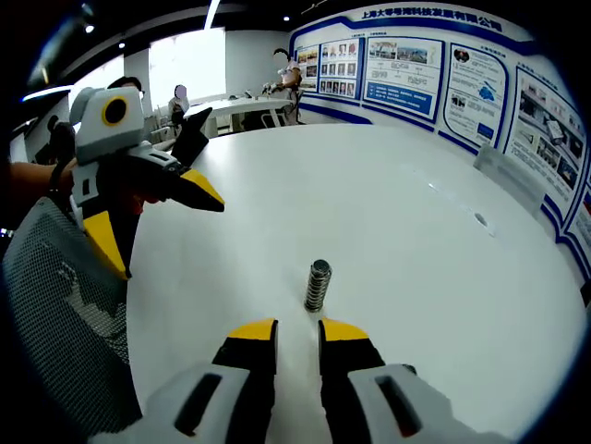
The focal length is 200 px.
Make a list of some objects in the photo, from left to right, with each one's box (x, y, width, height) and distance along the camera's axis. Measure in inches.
black mesh chair: [171, 111, 13, 15]; 105.8 in
white table: [184, 96, 107, 43]; 64.4 in
metal spring: [305, 259, 27, 53]; 4.9 in

